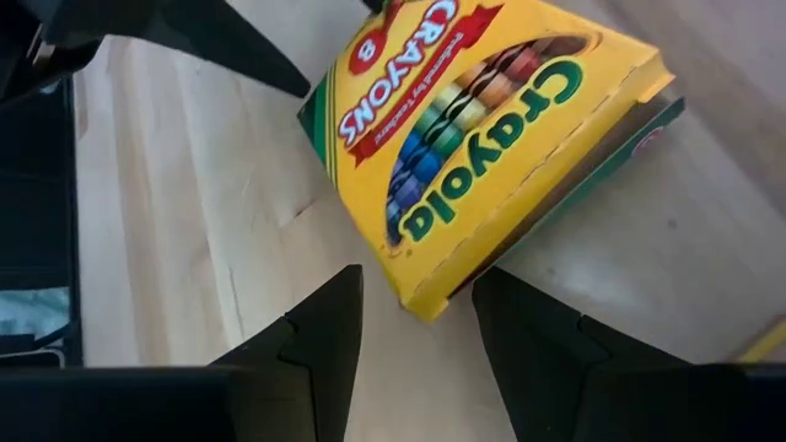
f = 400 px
In the left-right direction, the yellow-and-green crayon box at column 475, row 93 is displaced from the claw by 0.4in right.
Only counting the approach direction, the yellow-and-green crayon box is forward of the fingertip plane by 0.4in.
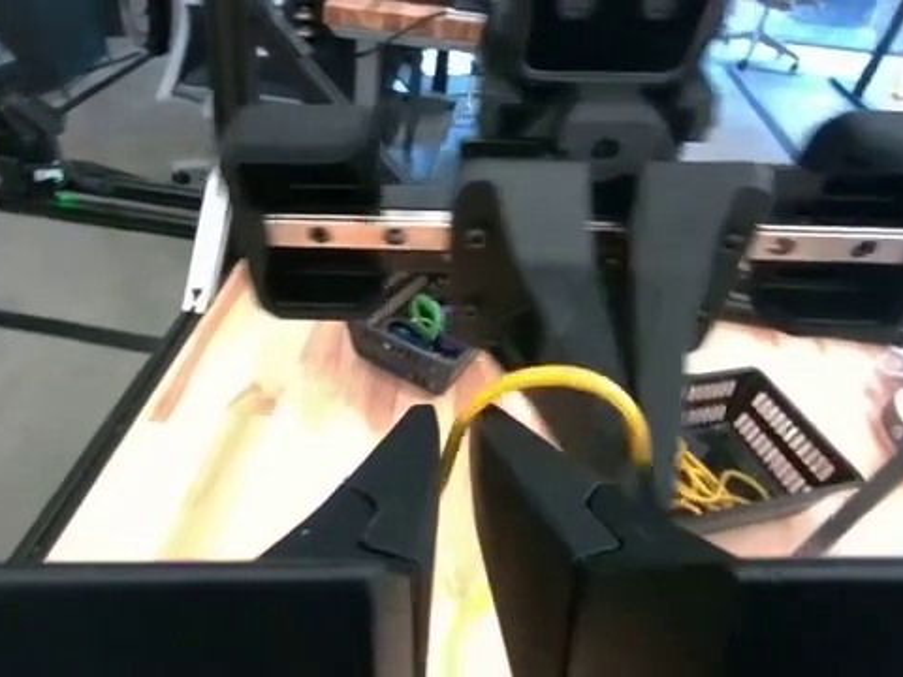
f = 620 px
In the left-right direction, the black basket at column 755, row 435 is displaced from the claw by 10.0in right.
Only counting the approach direction, the black basket at column 755, row 435 is forward of the fingertip plane by 12.3in.
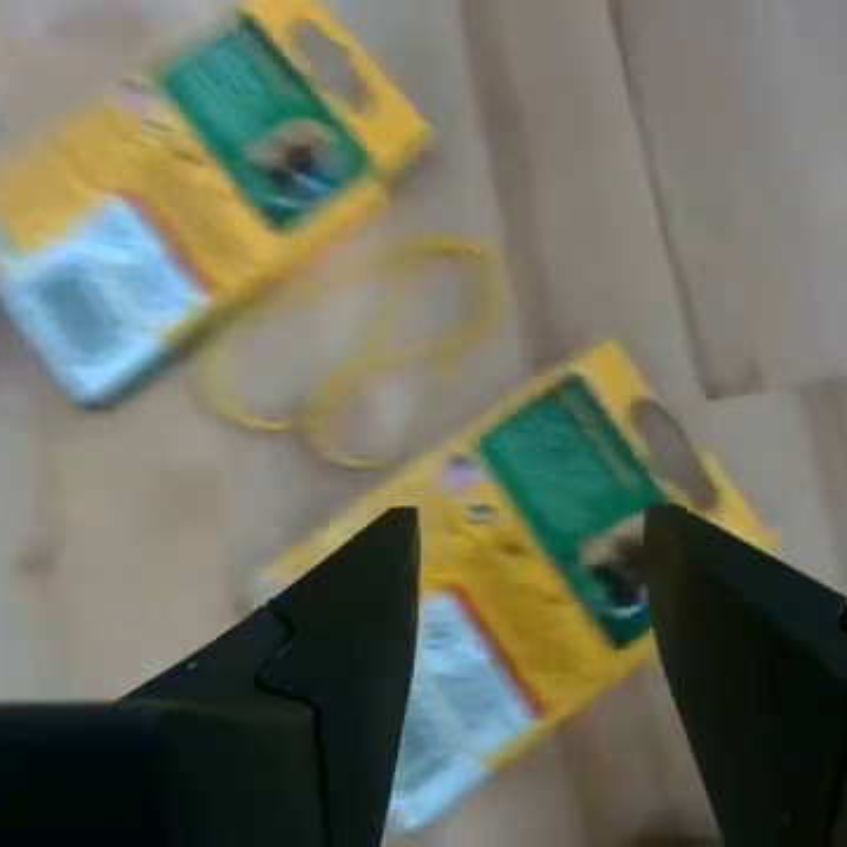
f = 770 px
In the left-right direction, the box at column 184, row 191 is displaced from the claw by 3.5in left.
Only counting the approach direction, the box at column 184, row 191 is forward of the fingertip plane by 4.6in.
